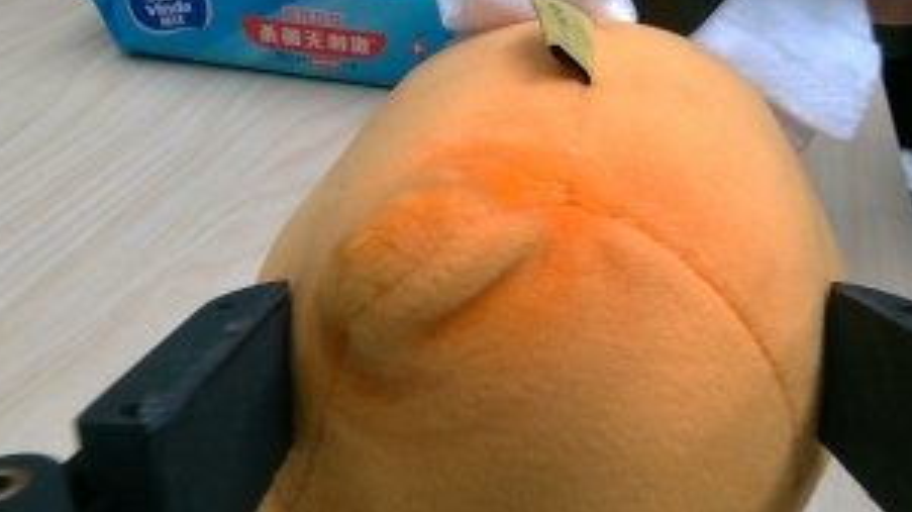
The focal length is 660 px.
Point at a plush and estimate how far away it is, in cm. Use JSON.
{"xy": [555, 259], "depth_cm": 7.2}
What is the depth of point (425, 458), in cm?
7.5
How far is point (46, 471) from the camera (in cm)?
5.8
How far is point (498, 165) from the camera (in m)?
0.08
